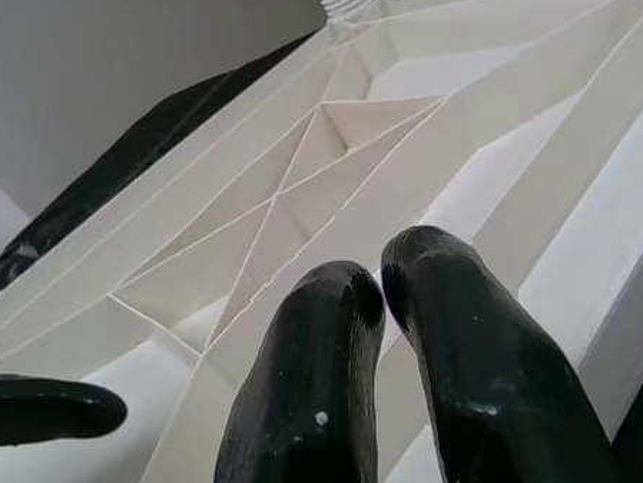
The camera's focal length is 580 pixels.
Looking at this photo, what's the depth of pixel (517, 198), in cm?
16.8 centimeters
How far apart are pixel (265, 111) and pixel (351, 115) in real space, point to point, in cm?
8.0 centimeters
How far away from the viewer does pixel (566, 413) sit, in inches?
2.4 inches
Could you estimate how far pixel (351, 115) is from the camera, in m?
0.309 meters
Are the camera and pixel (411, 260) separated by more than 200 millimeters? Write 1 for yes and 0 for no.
0
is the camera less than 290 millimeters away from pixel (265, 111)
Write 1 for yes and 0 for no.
0
